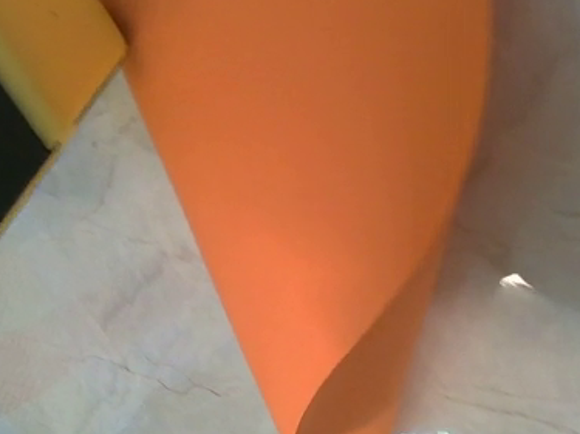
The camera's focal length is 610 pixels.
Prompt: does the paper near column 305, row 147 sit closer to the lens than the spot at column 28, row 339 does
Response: Yes.

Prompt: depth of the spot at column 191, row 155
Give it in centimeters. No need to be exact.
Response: Roughly 14 centimeters.

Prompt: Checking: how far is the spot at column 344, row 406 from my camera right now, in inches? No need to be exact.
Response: Roughly 5 inches.

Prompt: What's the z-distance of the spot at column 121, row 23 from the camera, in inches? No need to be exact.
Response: Roughly 5 inches.

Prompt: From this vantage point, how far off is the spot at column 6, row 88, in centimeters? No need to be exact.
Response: Roughly 11 centimeters.

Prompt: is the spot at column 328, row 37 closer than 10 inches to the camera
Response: Yes.

